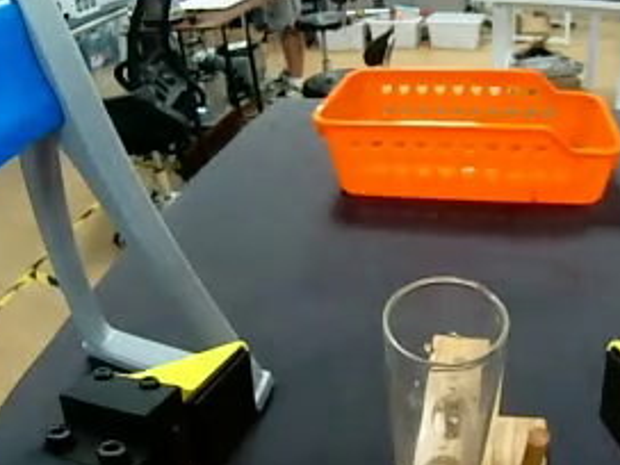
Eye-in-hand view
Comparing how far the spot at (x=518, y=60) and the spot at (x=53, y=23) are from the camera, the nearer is the spot at (x=53, y=23).
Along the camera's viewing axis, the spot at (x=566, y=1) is 132 centimeters out.
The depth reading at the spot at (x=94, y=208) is 221 centimeters.
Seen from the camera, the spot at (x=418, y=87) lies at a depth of 53 centimeters.
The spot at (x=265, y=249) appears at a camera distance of 45 centimeters.
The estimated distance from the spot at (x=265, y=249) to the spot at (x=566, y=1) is 147 centimeters.
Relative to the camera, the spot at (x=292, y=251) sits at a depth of 44 centimeters.
